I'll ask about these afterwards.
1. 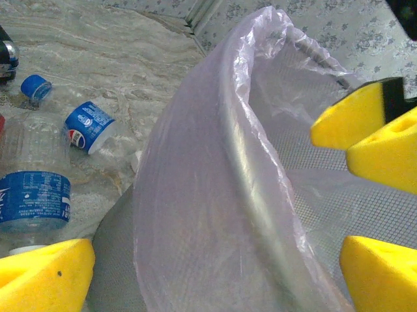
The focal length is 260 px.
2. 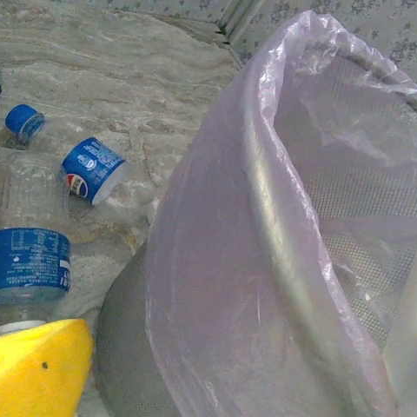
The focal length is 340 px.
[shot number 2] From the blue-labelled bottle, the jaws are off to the right as seen in the photo.
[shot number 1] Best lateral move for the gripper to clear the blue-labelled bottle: right.
